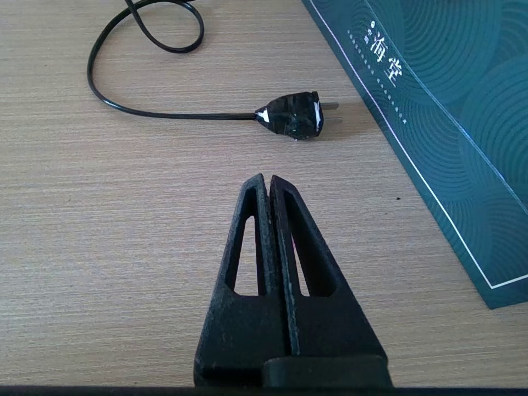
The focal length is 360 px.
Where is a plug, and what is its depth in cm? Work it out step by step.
Position in the image: (291, 116)
Edges: (293, 94), (302, 139)
Apparent size = √((302 − 293)² + (139 − 94)²) = 46 px
Physical size ≈ 2.9 cm
Depth = focal length × physical size / apparent size = 360 × 2.9 / 46 = 22.7 cm
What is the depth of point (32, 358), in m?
0.18
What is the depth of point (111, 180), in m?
0.23
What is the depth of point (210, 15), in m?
0.29
